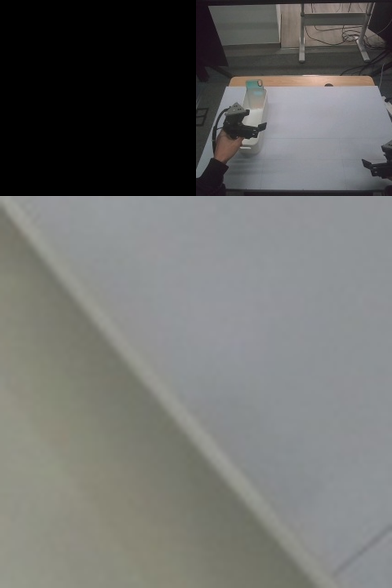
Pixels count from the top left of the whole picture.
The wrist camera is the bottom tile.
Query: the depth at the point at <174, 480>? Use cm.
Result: 16.4 centimetres.
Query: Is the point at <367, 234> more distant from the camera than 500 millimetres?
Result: No.
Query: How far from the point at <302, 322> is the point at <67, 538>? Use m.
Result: 0.107 metres.
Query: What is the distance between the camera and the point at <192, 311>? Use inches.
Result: 10.7 inches.
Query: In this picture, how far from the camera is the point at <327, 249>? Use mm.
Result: 292 millimetres.
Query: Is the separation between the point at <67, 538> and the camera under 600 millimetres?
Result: Yes.
